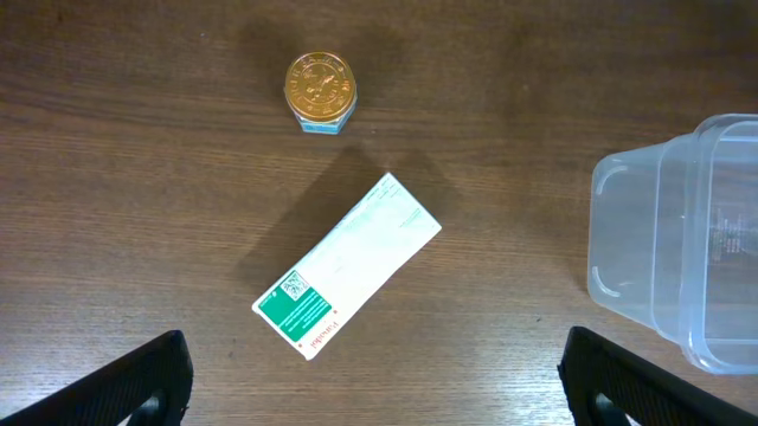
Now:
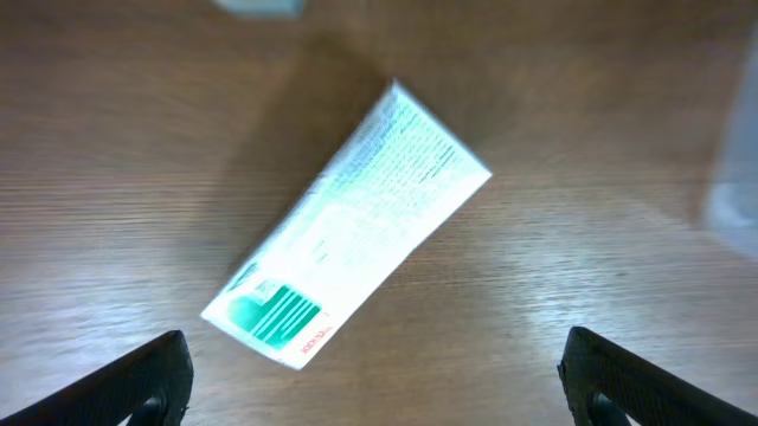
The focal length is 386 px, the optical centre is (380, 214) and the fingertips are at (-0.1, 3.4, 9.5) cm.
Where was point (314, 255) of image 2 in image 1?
[333, 266]
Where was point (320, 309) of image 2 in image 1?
[331, 307]
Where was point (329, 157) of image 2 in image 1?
[348, 211]
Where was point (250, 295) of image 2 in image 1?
[287, 293]
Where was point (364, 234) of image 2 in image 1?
[364, 257]
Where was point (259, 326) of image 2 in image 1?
[289, 318]
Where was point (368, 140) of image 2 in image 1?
[372, 200]
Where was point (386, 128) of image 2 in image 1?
[382, 194]
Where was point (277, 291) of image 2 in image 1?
[305, 291]
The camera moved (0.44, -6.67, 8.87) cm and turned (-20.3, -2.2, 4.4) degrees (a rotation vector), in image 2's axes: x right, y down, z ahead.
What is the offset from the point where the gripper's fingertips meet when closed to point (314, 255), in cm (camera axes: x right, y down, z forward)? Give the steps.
In image 1: (333, 266)
Lens distortion: small
Corrected for the turn = (333, 266) rotated by (20.3, 2.2, -4.4) degrees = (346, 131)
Shift in y = 131 − 255 = -124 px
Pixels from centre = 131 − 214 = -83 px
Depth = (focal length × move down − pixels from centre × move ahead) ÷ shift = (386 × (-6.67) − (-83) × 8.87) ÷ (-124) = (-2574.62 − (-736.21)) ÷ (-124) = -1838.41 ÷ (-124) = 14.8 cm
Right of the camera = (x − centre x) × depth ÷ focal length = (314 − 380) × 14.8 ÷ 386 = -2.5 cm
Down from the camera = (y − centre y) × depth ÷ focal length = (255 − 214) × 14.8 ÷ 386 = 1.6 cm
Offset = (right, down, depth) − fingertips = (-2.5, 1.6, 14.8) − (-0.1, 3.4, 9.5) = (-2.4, -1.8, 5.3) cm
Between the fingers? no
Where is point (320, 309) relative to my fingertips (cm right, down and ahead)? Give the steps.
In image 1: (331, 307)
Lens distortion: small
Corrected for the turn = (331, 307) rotated by (20.3, 2.2, -4.4) degrees = (349, 171)
Shift in y = 171 − 309 = -138 px
Pixels from centre = 171 − 214 = -43 px
Depth = (focal length × move down − pixels from centre × move ahead) ÷ shift = (386 × (-6.67) − (-43) × 8.87) ÷ (-138) = (-2574.62 − (-381.41)) ÷ (-138) = -2193.21 ÷ (-138) = 15.9 cm
Right of the camera = (x − centre x) × depth ÷ focal length = (320 − 380) × 15.9 ÷ 386 = -2.5 cm
Down from the camera = (y − centre y) × depth ÷ focal length = (309 − 214) × 15.9 ÷ 386 = 3.9 cm
Offset = (right, down, depth) − fingertips = (-2.5, 3.9, 15.9) − (-0.1, 3.4, 9.5) = (-2.4, 0.5, 6.4) cm
Between the fingers? no
